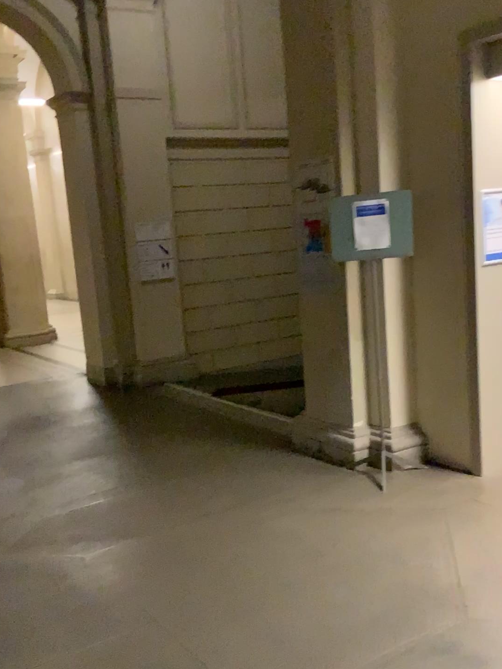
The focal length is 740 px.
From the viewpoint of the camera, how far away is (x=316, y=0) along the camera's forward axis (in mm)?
4772

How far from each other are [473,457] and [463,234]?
1411 mm

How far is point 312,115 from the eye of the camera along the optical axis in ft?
16.4

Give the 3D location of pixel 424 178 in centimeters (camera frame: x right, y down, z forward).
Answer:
(111, -100, 476)

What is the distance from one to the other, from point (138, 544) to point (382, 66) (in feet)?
10.8

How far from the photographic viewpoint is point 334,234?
4895 mm

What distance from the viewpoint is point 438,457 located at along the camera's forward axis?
16.3 feet

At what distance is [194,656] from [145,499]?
72.9 inches

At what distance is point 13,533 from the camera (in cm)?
424

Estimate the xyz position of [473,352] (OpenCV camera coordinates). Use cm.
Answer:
(138, 11, 461)

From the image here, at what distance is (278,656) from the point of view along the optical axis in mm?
2862

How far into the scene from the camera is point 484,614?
304 cm

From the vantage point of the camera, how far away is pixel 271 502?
450 cm

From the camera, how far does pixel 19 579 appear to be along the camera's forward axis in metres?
3.67

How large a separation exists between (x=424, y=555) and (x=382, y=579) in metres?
0.33

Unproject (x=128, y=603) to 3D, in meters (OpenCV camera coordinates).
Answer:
(-0.56, 1.23, 3.36)
